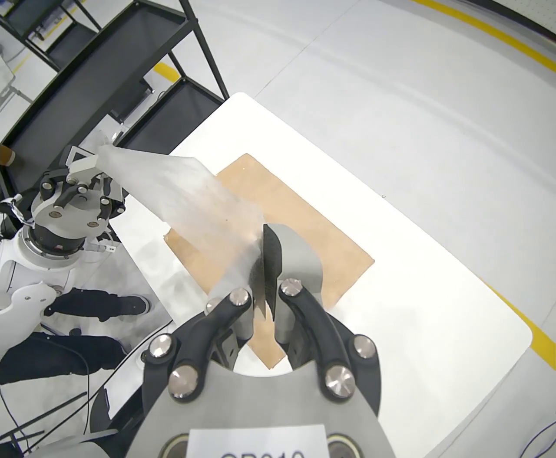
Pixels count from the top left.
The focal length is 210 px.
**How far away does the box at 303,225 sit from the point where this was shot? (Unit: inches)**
About 13.8 inches

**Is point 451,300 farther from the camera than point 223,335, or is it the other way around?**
Point 451,300

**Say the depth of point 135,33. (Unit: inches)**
About 24.8 inches

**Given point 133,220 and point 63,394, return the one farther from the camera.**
Point 63,394

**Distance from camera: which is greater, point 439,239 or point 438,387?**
Point 439,239

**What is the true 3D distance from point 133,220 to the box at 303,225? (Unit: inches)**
About 21.5 inches

